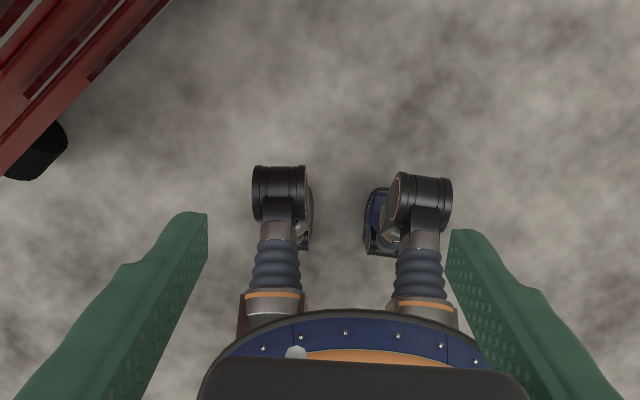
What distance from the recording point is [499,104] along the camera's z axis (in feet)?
4.316

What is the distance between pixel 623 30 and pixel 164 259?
1446mm

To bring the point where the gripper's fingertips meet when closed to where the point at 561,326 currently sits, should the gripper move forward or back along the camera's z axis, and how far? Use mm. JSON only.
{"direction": "back", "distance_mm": 54}

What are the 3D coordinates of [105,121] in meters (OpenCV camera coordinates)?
(-0.584, -0.214, 1.348)

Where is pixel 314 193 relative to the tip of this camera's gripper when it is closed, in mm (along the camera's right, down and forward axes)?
(-18, -33, 1243)

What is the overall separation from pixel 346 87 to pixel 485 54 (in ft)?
1.198

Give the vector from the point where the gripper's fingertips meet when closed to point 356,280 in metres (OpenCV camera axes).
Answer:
(0.108, 0.230, 1.338)

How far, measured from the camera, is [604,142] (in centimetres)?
134.7

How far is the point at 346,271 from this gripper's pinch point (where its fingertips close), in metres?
1.346

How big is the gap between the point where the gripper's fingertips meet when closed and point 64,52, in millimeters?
750

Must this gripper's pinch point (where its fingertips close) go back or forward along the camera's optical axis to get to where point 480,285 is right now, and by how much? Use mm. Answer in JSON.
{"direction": "back", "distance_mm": 33}

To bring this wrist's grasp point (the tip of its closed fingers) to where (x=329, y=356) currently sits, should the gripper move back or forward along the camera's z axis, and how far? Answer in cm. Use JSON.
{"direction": "forward", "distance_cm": 33.7}

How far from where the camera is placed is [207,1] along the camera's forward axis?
1.238 m

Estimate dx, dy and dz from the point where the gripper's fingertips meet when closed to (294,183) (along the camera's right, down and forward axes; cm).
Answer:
(-5.2, -4.6, 78.0)

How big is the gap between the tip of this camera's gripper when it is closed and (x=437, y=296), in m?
0.737

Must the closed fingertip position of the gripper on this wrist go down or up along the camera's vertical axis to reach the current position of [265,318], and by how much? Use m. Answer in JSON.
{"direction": "down", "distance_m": 0.184}

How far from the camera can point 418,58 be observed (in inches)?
50.32

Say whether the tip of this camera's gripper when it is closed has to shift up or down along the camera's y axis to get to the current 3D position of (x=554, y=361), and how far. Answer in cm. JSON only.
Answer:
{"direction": "down", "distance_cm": 1.8}

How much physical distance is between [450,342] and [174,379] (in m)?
1.344

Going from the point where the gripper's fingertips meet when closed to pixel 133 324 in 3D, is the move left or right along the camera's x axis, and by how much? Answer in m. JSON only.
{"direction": "left", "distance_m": 0.042}
